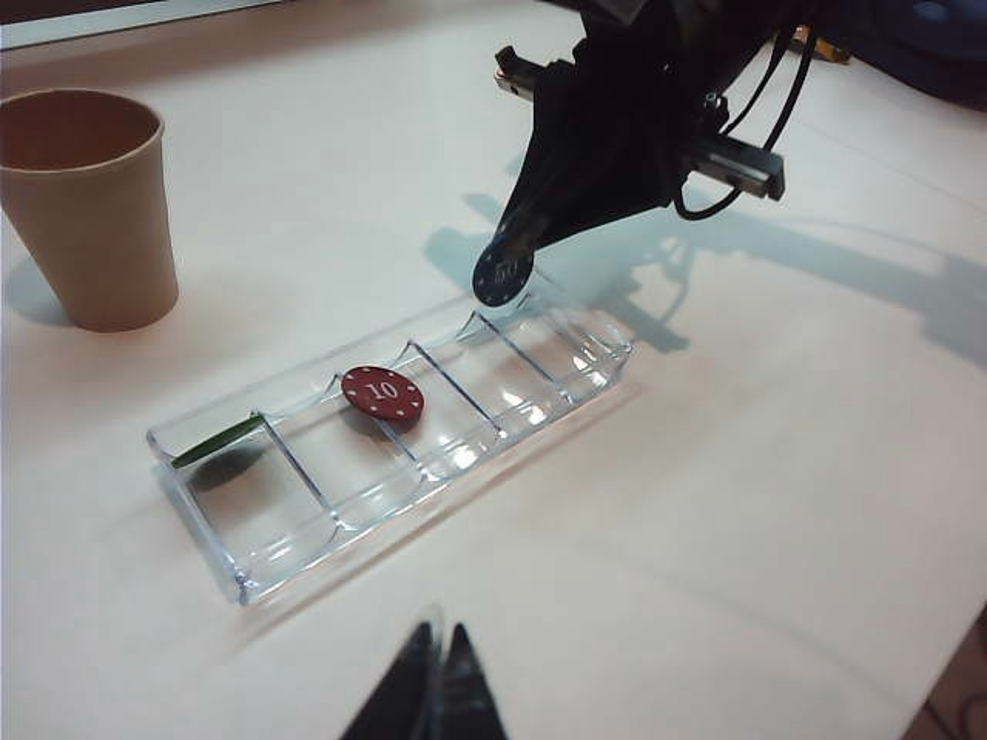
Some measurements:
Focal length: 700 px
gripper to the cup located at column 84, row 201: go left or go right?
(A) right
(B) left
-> B
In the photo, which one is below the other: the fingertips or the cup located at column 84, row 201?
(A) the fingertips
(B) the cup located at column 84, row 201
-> A
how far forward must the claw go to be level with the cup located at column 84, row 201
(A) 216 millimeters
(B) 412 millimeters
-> A
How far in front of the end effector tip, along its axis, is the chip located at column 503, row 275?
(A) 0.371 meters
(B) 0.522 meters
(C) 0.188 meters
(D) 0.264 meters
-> D
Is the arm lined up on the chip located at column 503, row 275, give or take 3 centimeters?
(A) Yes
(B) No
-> B
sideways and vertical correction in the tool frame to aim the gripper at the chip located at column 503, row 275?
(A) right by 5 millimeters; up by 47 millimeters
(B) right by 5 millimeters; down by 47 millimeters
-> B
